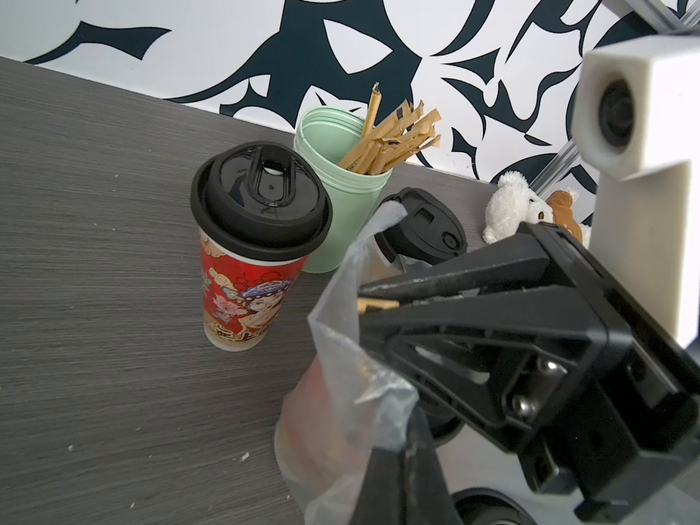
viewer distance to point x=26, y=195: 0.355 metres
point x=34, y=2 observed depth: 0.425 metres
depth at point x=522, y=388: 0.115 metres
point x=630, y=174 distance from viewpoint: 0.076 metres
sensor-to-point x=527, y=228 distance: 0.137 metres
